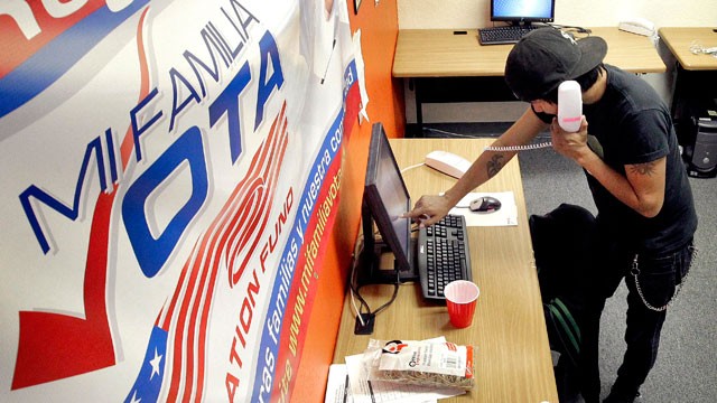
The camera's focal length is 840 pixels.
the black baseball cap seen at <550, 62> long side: 0.26 m
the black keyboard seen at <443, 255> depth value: 2.28 m
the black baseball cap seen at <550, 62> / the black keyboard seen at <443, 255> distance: 0.60 m
